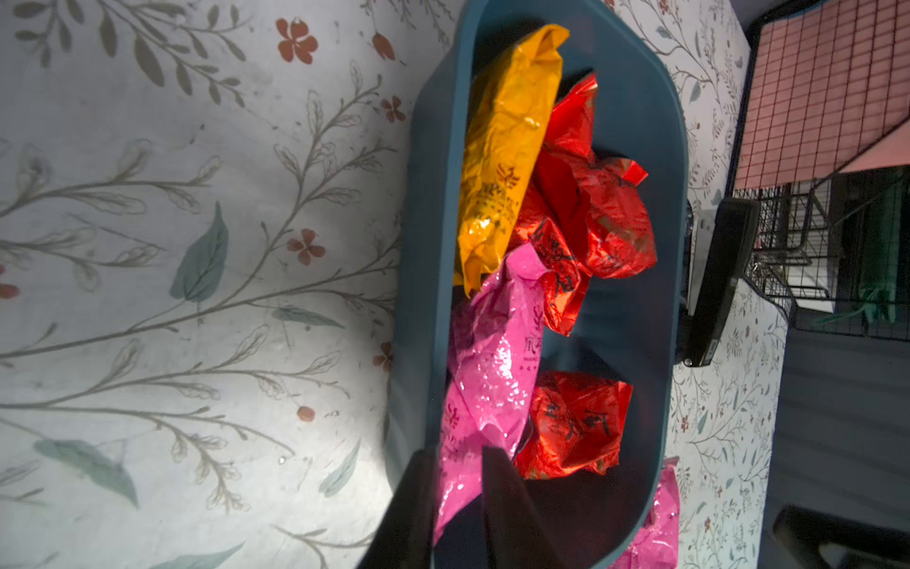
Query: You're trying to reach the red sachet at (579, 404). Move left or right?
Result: right
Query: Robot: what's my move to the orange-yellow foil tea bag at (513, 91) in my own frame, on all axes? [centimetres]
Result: right 2.3, then up 9.5, then forward 7.9
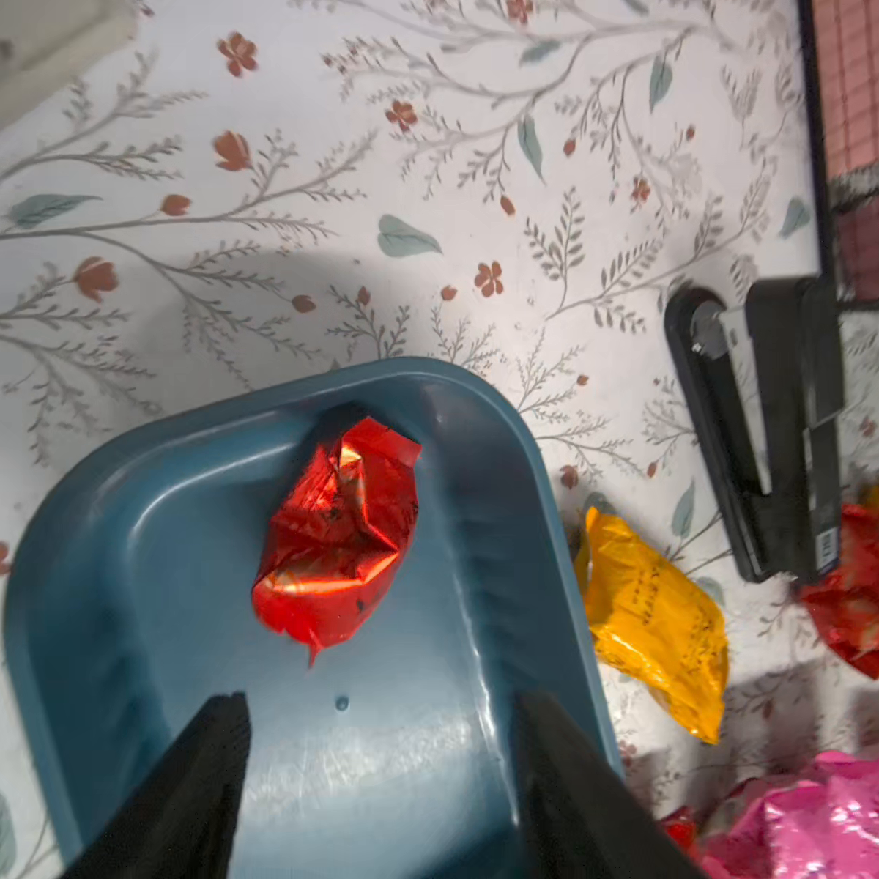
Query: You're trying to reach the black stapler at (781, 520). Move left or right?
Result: right
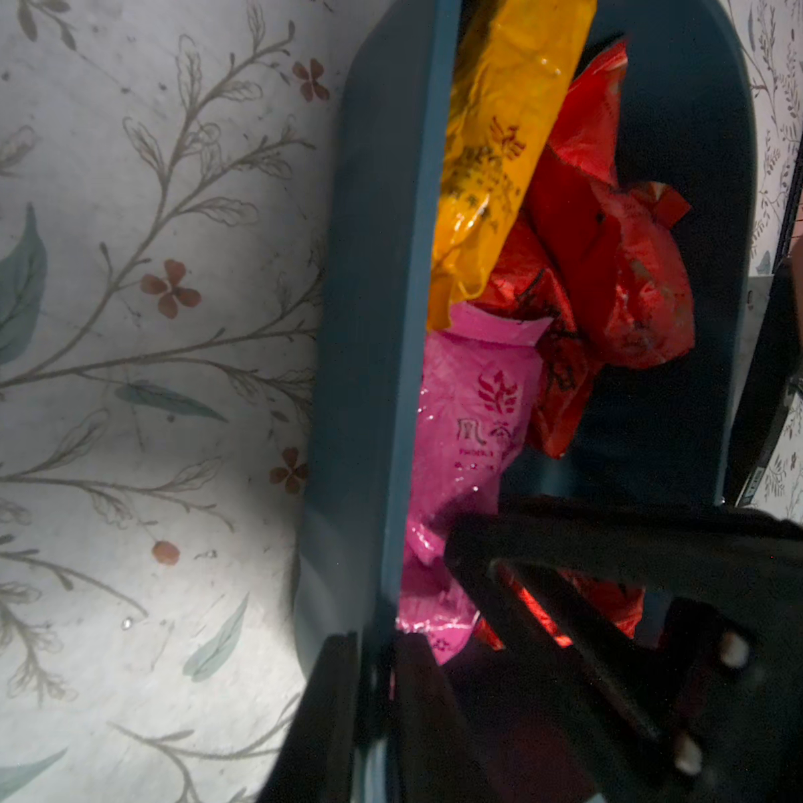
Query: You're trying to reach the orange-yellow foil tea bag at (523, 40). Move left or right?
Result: right
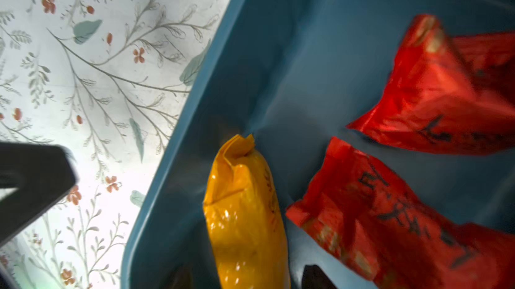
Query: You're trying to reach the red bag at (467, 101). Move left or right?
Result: right
